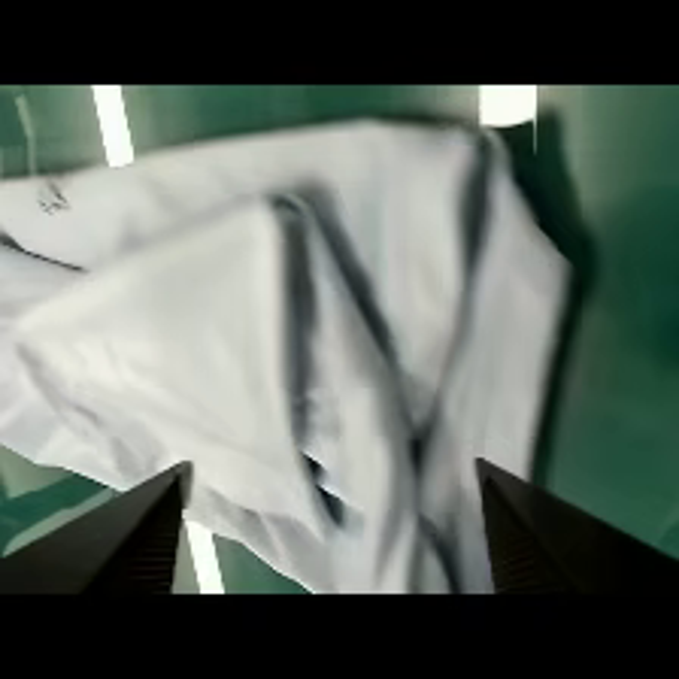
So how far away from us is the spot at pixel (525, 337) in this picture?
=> 187 mm
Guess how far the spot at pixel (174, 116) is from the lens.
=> 227 mm
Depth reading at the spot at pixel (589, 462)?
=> 191 mm
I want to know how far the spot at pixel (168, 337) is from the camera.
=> 271 mm
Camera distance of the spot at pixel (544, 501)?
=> 138 mm
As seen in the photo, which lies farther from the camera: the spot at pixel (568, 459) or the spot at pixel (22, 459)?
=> The spot at pixel (22, 459)
